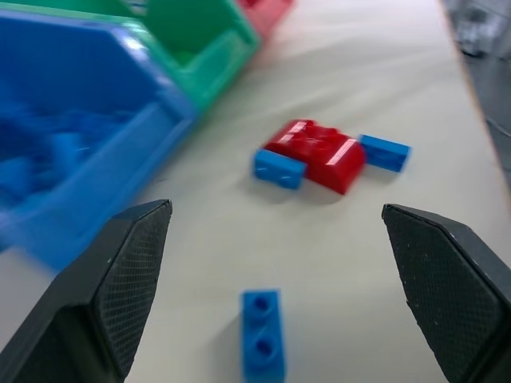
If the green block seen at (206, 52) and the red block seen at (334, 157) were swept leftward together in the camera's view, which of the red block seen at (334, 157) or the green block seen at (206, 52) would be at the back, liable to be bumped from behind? The red block.
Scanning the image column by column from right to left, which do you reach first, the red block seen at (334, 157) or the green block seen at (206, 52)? The red block.
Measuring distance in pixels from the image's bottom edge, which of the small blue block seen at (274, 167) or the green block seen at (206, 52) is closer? The small blue block.
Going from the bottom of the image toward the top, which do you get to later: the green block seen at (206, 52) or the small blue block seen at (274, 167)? The green block.
